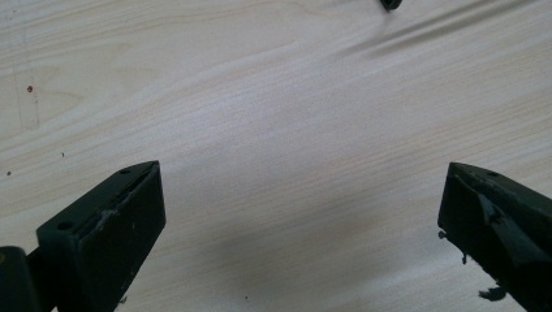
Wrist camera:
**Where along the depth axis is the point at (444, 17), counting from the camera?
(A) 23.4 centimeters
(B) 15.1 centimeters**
(B) 15.1 centimeters

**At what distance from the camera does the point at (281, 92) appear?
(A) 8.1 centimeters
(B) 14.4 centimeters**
(B) 14.4 centimeters

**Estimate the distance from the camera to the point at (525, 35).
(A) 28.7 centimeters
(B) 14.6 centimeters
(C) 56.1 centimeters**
(B) 14.6 centimeters

